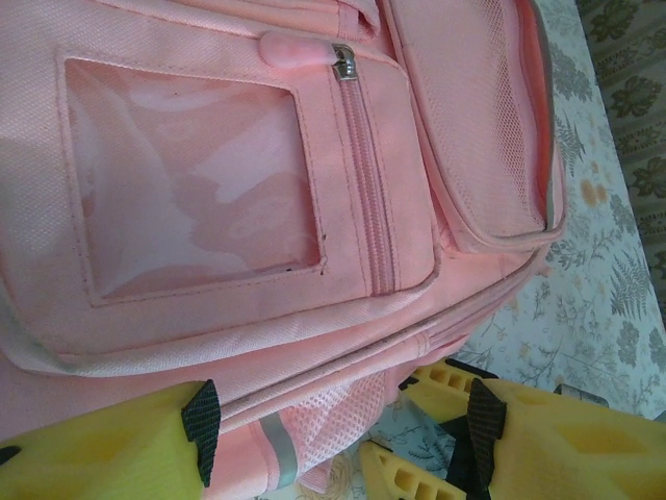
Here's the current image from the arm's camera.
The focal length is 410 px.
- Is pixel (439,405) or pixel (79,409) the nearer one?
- Pixel (79,409)
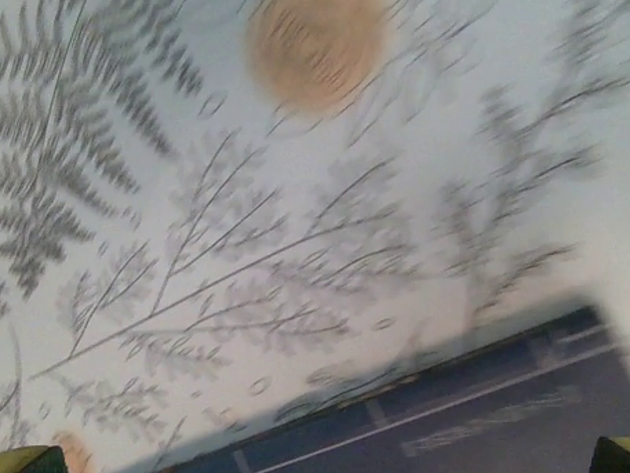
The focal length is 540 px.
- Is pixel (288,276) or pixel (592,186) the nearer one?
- Pixel (592,186)
